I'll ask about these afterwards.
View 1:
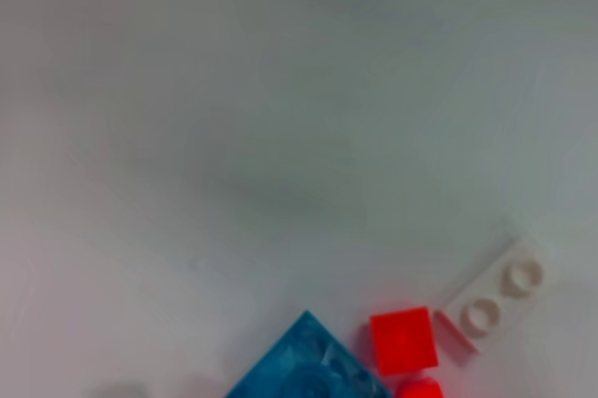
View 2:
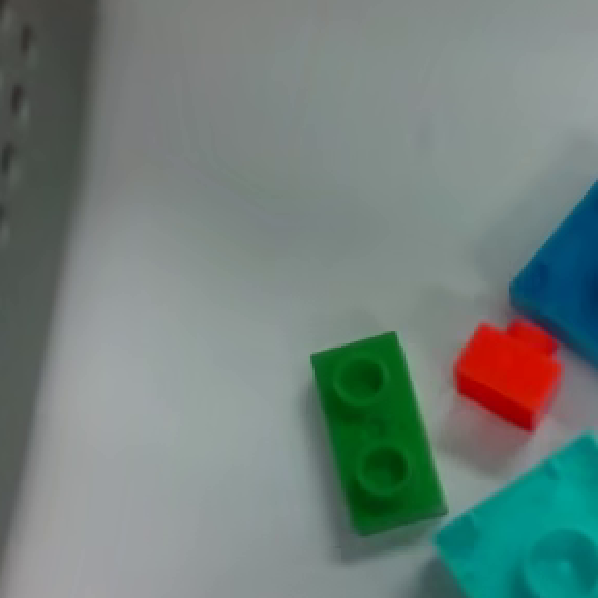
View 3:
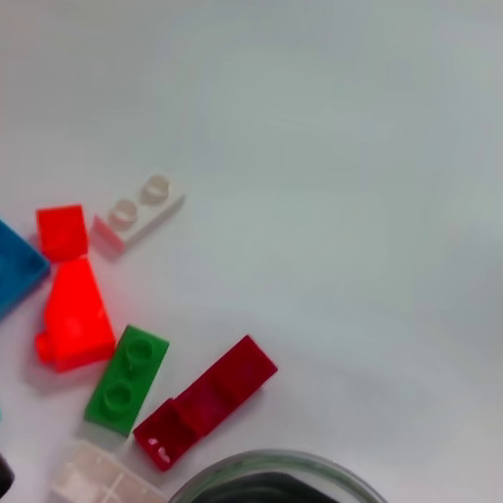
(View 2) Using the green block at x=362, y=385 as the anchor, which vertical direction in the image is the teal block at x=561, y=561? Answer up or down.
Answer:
down
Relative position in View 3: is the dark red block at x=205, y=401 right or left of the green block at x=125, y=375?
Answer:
right
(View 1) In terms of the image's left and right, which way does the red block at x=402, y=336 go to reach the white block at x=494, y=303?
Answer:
right
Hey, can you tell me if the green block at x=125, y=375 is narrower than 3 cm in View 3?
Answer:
yep
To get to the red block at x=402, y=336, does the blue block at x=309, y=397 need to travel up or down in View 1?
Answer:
up
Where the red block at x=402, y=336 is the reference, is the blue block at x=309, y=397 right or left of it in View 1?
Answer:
left
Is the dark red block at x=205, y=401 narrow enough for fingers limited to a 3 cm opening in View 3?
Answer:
yep
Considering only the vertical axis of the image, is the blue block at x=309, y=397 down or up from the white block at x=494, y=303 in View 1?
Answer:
down
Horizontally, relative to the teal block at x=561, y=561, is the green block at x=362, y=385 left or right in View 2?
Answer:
left
